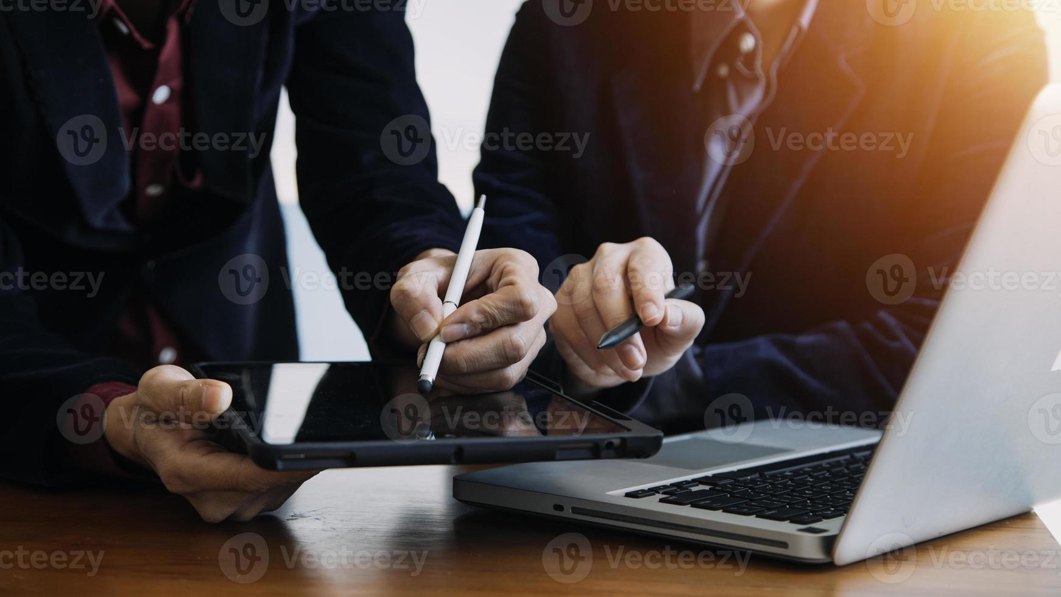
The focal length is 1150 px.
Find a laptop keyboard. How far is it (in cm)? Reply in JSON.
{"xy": [775, 489], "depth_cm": 68.9}
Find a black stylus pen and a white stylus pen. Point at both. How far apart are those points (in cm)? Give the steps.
Black stylus pen: pixel (637, 323), depth ≈ 79.5 cm
White stylus pen: pixel (452, 295), depth ≈ 78.0 cm
Difference in the image plane ≈ 12.8 cm
Depth difference = 79.5 − 78.0 = 1.5 cm
Distance = √(difference in the image plane² + depth difference²) = √(12.8² + 1.5²) = 12.9 cm
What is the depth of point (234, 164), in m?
1.05
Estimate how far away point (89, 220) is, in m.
0.99
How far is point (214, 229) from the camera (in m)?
1.10
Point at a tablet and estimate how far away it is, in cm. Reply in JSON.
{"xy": [410, 419], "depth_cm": 63.8}
